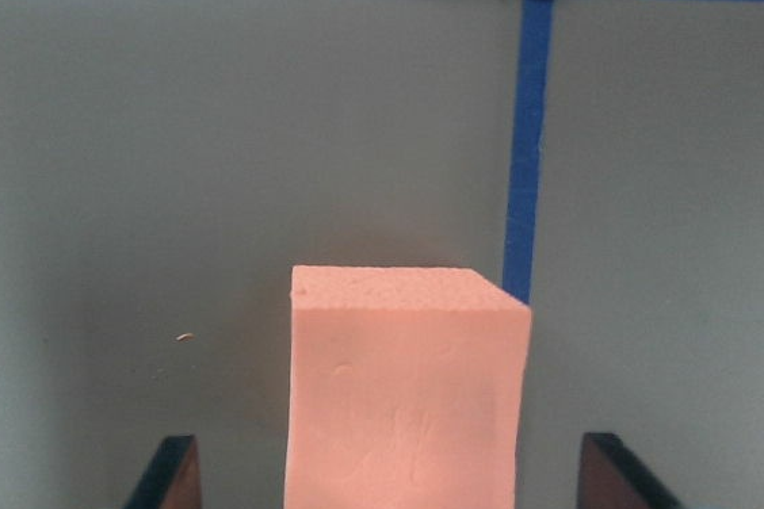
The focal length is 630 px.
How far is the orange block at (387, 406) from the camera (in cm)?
15.8
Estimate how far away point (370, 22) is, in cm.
19.5
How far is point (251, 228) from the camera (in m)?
0.206
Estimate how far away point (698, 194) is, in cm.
21.4
